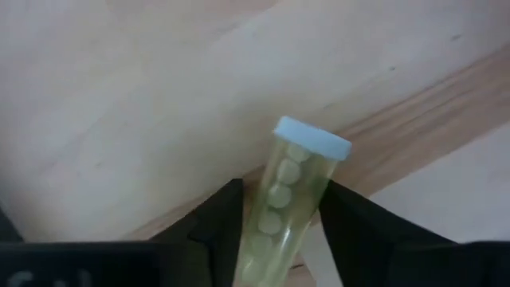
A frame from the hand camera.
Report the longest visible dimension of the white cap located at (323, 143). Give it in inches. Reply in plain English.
The real-world length of the white cap located at (323, 143) comes to approximately 1.0in.
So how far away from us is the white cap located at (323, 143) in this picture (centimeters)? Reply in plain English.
The camera sees the white cap located at (323, 143) at a depth of 8.7cm.
